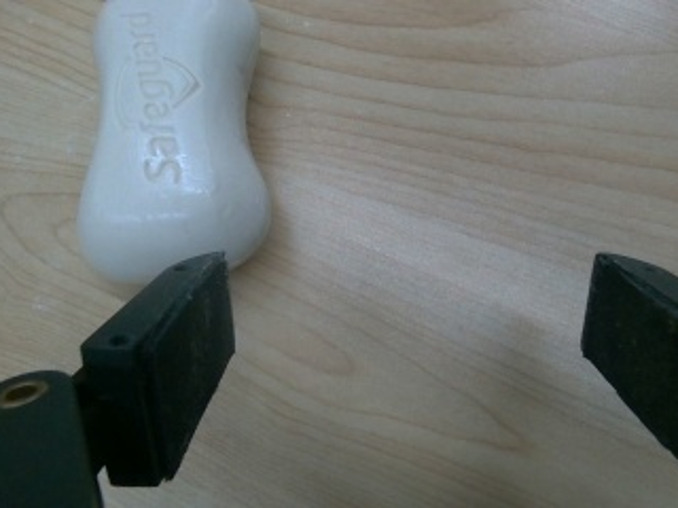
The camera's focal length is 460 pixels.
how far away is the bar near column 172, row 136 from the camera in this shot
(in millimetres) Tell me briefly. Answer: Roughly 118 mm from the viewpoint.
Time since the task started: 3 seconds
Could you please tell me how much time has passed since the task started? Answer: 3 seconds have passed since the task started.
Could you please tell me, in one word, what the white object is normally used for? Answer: Washing
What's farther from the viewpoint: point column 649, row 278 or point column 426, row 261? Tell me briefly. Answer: Point column 426, row 261.
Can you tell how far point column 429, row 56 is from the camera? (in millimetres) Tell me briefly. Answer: 150 mm.
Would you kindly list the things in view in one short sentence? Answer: A white bar of Safeguard soap and the two black fingers of a gripper are in view over a light wood-grain surface.
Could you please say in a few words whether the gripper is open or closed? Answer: The gripper is open.
